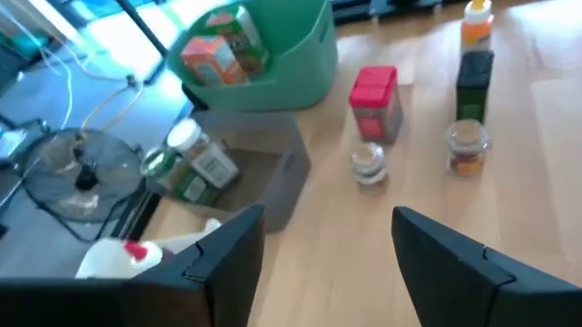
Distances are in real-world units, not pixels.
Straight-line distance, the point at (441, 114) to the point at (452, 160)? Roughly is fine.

10 centimetres

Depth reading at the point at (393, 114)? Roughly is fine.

39 centimetres

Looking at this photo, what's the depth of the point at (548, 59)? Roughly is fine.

39 centimetres

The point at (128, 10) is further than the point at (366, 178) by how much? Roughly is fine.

225 centimetres

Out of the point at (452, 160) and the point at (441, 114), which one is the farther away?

The point at (441, 114)

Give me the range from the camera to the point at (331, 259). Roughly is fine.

35 centimetres

